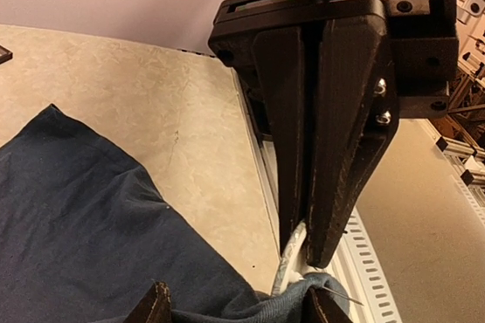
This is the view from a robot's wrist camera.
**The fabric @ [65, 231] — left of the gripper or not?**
Yes.

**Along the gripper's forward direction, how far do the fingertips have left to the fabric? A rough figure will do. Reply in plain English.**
The approach-axis offset between the TCP and the fabric is 11 cm.

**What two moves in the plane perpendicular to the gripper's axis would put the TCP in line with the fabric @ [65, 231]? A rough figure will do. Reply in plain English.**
The sideways and vertical offset from the gripper's axis to the fabric @ [65, 231] is 14 cm to the left and 8 cm down.

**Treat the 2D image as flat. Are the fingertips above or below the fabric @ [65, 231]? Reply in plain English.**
The fingertips appear below the fabric @ [65, 231] in the 2D image.

